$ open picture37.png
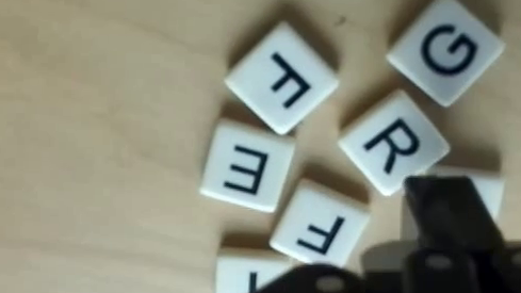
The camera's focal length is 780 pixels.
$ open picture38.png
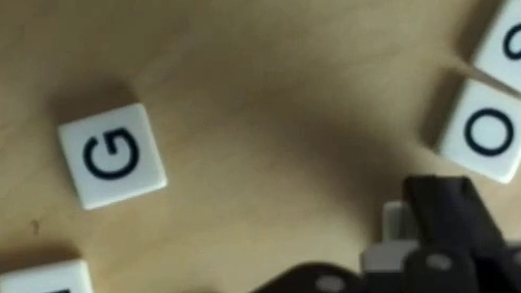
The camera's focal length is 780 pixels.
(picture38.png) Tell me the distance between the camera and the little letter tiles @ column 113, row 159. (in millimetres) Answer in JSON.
{"answer_mm": 164}
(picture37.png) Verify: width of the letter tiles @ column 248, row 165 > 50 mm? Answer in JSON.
{"answer": false}
